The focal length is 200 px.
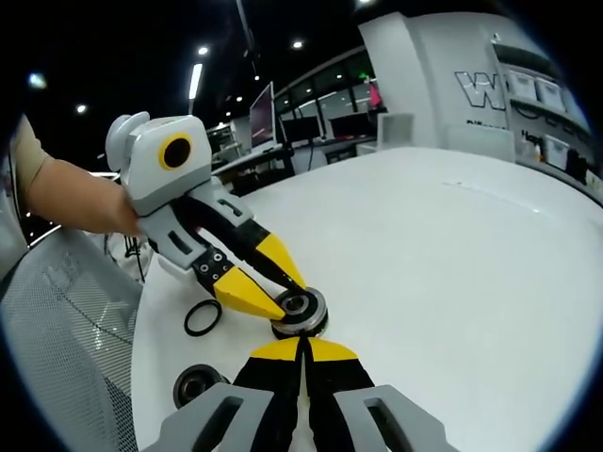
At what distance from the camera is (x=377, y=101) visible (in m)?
1.834

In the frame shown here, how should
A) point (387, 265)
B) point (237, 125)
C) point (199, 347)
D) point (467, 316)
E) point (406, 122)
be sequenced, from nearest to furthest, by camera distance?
point (467, 316) → point (199, 347) → point (387, 265) → point (406, 122) → point (237, 125)

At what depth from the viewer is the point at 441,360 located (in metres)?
0.084

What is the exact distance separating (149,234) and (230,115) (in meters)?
5.449

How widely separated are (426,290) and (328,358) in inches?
4.15

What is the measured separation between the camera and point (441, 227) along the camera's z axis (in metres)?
0.205

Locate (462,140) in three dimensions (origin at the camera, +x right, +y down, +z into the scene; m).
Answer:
(0.823, -0.516, 0.700)

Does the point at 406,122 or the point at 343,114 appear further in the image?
the point at 343,114

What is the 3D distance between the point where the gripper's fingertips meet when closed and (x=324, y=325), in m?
0.010

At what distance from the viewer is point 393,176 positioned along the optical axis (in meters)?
0.420

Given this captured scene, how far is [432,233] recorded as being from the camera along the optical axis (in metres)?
0.199

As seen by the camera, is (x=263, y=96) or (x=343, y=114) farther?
(x=343, y=114)

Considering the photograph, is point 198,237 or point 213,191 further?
point 213,191

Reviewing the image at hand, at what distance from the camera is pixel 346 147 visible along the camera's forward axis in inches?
77.18

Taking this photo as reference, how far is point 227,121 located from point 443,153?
5.173 meters

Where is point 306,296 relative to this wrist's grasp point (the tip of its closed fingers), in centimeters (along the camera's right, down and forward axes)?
(-0.2, -2.1, 1.3)

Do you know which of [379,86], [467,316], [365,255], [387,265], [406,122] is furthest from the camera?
[379,86]

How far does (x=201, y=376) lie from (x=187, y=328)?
0.255 feet

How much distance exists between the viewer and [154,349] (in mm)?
132

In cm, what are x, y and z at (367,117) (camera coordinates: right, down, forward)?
(82.9, -159.6, 215.6)

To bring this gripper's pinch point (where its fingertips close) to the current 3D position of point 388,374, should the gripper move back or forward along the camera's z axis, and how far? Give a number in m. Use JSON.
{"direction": "back", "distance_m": 0.035}

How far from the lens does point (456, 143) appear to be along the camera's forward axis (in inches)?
28.79

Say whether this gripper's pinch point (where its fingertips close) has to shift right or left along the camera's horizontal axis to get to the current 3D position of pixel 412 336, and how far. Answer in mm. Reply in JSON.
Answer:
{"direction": "right", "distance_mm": 68}

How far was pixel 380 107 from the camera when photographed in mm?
1869

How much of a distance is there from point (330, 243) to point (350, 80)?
151.14 inches

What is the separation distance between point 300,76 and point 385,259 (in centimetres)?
454.8

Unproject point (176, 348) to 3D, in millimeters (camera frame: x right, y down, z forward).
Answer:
(-115, 99, 133)
